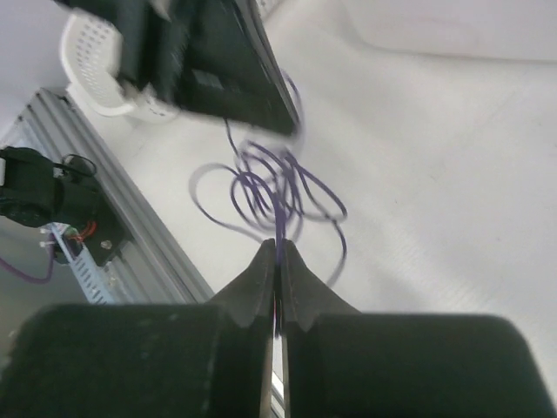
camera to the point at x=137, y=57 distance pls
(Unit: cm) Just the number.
16.9

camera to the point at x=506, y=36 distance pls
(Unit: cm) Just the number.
31.4

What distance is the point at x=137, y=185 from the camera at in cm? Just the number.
50.7

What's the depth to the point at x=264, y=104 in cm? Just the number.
21.0

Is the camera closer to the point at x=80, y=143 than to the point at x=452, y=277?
nope

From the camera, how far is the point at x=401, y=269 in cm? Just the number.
34.3

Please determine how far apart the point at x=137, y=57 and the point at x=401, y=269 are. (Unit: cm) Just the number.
29.3

